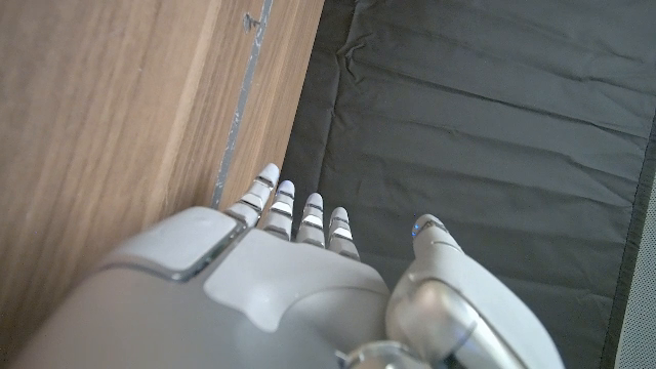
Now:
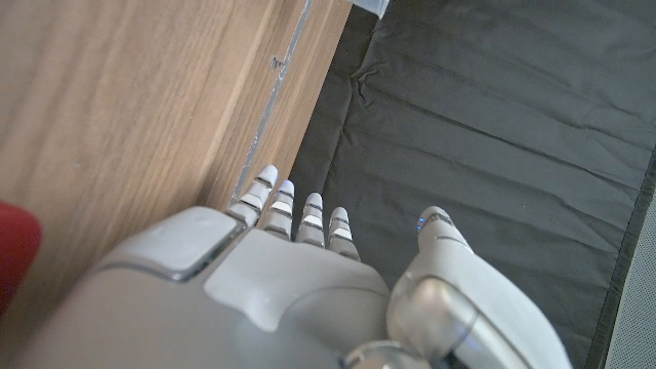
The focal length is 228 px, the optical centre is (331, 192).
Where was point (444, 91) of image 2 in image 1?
[437, 58]
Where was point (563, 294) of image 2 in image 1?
[579, 256]
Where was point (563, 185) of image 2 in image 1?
[569, 142]
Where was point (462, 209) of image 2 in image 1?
[468, 181]
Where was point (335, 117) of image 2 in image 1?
[324, 98]
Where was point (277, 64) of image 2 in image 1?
[251, 23]
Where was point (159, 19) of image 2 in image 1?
out of view
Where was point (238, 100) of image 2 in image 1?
[206, 61]
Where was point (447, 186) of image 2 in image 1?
[449, 157]
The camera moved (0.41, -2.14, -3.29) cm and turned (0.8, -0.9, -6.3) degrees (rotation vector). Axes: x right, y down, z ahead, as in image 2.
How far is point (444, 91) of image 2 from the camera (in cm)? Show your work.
Match in image 1: (437, 58)
Lens distortion: small, but non-square pixels can throw off triangulation
Depth ≈ 54.9 cm
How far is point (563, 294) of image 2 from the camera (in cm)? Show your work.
Match in image 1: (579, 256)
Lens distortion: small, but non-square pixels can throw off triangulation
Depth ≈ 54.5 cm
